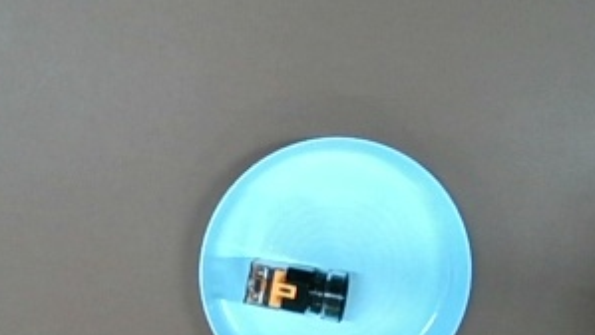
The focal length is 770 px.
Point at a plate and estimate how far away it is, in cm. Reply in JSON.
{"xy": [357, 204], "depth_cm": 53.8}
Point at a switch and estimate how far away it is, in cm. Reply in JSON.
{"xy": [299, 290], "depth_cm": 51.0}
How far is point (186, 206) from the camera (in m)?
0.547
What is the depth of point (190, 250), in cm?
55.0
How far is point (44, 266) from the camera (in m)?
0.554
